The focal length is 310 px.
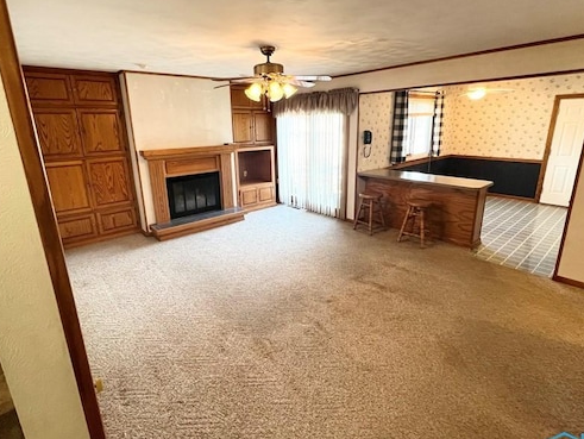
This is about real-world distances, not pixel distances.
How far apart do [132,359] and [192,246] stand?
2134 millimetres

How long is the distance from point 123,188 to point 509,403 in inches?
198

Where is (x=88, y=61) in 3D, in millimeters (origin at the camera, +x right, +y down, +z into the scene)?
(-2343, -1828, 3397)

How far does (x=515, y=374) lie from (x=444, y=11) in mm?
2533

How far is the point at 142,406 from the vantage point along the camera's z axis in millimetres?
1989

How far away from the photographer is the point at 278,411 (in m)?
1.95

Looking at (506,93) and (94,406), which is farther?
(506,93)

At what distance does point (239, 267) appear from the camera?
12.3ft

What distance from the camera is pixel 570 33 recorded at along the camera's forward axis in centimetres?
270

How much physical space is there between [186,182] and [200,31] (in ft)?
9.63

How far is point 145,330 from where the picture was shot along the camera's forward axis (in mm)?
2666

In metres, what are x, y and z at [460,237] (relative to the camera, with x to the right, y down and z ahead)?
(2.30, 0.23, 4.26)

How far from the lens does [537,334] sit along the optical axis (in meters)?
2.57

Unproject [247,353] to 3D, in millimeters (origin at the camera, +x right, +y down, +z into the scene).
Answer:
(-339, 1017, 2400)

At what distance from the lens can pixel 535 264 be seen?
373cm

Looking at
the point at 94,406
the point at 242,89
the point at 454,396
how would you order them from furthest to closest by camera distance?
the point at 242,89 > the point at 454,396 > the point at 94,406

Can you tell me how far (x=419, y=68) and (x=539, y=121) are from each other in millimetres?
3596

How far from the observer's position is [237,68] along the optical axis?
4.12 metres

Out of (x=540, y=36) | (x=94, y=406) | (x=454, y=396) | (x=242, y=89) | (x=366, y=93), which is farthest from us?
(x=242, y=89)

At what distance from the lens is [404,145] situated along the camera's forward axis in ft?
19.9

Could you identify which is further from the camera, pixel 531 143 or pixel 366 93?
pixel 531 143

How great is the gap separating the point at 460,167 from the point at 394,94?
10.1 ft

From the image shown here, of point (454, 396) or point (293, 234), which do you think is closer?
point (454, 396)
